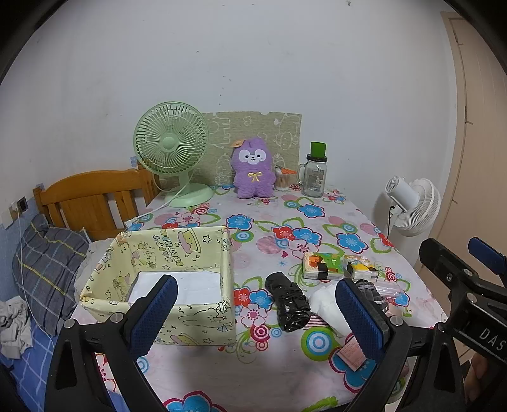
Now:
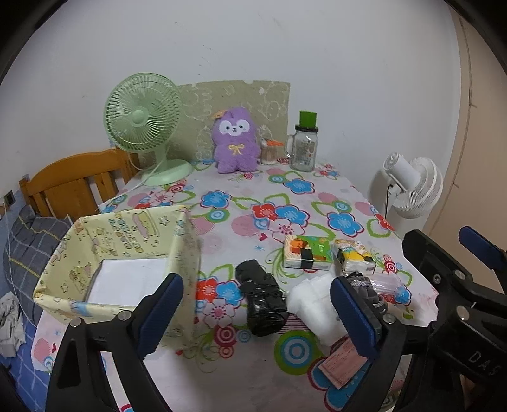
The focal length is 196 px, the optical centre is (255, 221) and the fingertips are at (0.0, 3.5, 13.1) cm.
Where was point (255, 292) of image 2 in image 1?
[286, 295]
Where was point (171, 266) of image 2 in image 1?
[228, 273]
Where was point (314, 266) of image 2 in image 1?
[328, 277]
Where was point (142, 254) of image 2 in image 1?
[181, 267]
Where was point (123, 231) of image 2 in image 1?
[166, 247]
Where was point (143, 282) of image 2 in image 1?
[184, 292]
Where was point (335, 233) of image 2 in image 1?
[344, 250]
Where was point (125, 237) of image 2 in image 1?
[167, 252]
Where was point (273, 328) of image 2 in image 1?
[300, 324]
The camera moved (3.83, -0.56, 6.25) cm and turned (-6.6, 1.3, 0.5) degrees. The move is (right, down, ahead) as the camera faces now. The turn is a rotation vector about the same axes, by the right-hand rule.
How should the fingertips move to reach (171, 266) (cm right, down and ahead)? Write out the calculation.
In image 1: (228, 273)
Lens distortion: too large to triangulate
Depth by eye ~ 16.1 cm
Right of the camera ~ -7.5 cm
Down from the camera ~ 4.0 cm
Offset = (right, down, depth) - fingertips = (-7.5, 4.0, 16.1) - (0.0, 3.5, 13.1) = (-7.5, 0.5, 3.0) cm
Is that point where the fingertips would close? no
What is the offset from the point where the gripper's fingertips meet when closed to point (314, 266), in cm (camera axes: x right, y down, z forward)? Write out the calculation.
In image 1: (328, 277)
Lens distortion: too large to triangulate
Depth by eye ~ 27.4 cm
Right of the camera ~ 8.7 cm
Down from the camera ~ 6.6 cm
Offset = (right, down, depth) - fingertips = (8.7, 6.6, 27.4) - (0.0, 3.5, 13.1) = (8.7, 3.1, 14.3) cm
Is that point where the fingertips would close? no
